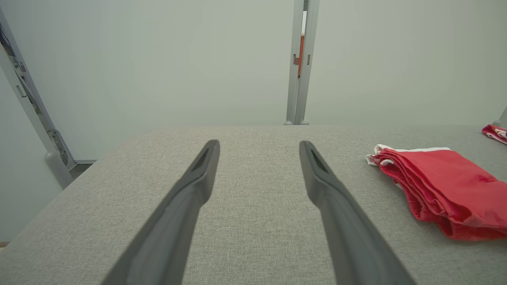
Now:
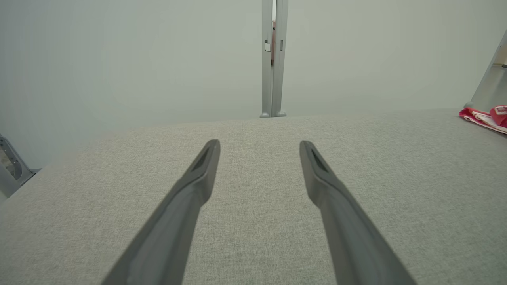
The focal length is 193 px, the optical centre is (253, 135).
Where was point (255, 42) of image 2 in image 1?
[283, 55]
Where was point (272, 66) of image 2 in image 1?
[298, 78]
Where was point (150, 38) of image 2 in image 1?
[191, 50]
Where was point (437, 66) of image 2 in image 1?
[463, 83]
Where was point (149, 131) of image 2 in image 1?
[191, 131]
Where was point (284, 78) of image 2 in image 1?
[309, 90]
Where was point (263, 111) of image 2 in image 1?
[287, 119]
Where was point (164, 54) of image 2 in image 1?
[202, 64]
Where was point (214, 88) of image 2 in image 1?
[244, 96]
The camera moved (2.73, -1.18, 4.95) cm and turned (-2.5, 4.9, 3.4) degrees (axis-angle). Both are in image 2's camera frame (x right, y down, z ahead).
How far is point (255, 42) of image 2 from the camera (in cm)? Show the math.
Same point in image 1: (283, 55)
Lens distortion: small
With the camera's turn undone = (283, 55) rotated by (2.5, -4.9, -3.4) degrees = (262, 45)
Parallax in x = 262 - 255 = 7 px, too small to triangulate
Depth by eye ≈ 63.5 cm
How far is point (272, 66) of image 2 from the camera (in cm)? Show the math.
Same point in image 1: (298, 78)
Lens distortion: small
With the camera's turn undone = (298, 78) rotated by (2.5, -4.9, -3.4) degrees = (278, 68)
Parallax in x = 278 - 272 = 6 px, too small to triangulate
Depth by eye ≈ 68.8 cm
